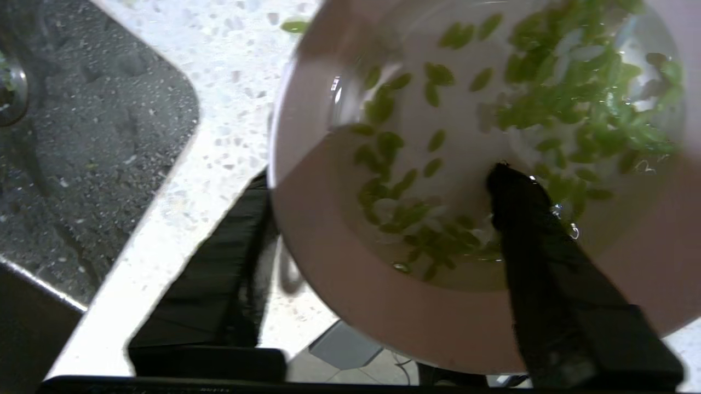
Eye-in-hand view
Depth check: is point column 39, row 293 in front of point column 177, row 250 from the camera's point of view? True or false? false
How much more distant from the viewpoint is point column 63, row 316 than point column 70, row 117 (inches)? 4.5 inches
the depth at point column 87, row 180 (inches)? 16.3 inches
Depth to point column 15, row 312, please. Answer in inches. 18.3 inches
Looking at this photo, what's the depth of point column 70, row 310 (inches)? 19.6 inches
